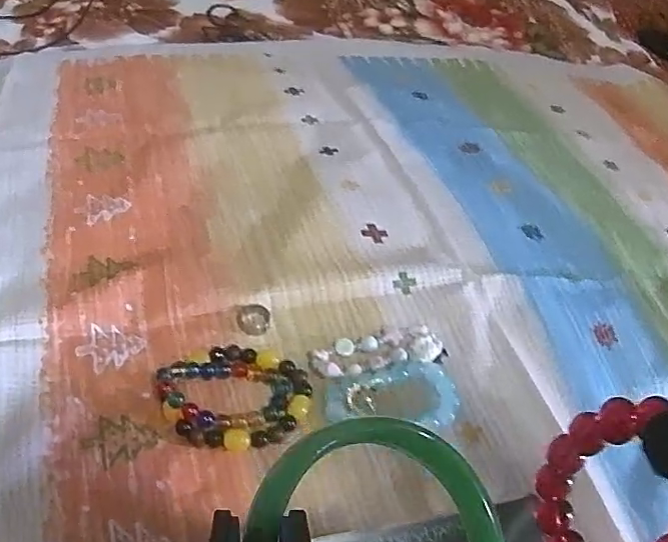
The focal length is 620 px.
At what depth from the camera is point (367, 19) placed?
2.545 ft

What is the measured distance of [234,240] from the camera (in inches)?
16.22

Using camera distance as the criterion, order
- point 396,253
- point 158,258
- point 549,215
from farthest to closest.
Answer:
1. point 549,215
2. point 396,253
3. point 158,258

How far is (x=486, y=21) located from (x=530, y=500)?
0.765m

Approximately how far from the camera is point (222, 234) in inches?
16.32

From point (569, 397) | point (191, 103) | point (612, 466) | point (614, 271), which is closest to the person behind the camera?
point (612, 466)

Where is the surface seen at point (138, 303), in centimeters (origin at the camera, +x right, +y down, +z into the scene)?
(-11.7, 1.8, 35.8)

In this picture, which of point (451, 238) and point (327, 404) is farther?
point (451, 238)

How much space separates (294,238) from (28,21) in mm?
519

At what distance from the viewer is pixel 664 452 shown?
5.18 inches

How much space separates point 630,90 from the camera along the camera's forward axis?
0.789 metres

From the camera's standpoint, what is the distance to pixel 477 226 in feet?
1.521

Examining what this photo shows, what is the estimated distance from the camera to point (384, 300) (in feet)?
1.273

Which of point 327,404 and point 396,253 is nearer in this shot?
point 327,404

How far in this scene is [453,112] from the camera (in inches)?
24.28

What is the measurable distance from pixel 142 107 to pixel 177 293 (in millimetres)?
244

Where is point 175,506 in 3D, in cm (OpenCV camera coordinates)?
(-7.4, 11.0, 26.6)

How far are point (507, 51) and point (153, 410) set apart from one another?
70.7cm

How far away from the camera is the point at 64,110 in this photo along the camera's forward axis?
511 millimetres

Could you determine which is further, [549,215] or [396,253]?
[549,215]

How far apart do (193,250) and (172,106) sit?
20.4cm

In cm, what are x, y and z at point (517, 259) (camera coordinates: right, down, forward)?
(13.6, -1.2, 44.4)

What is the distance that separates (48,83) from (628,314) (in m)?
0.556
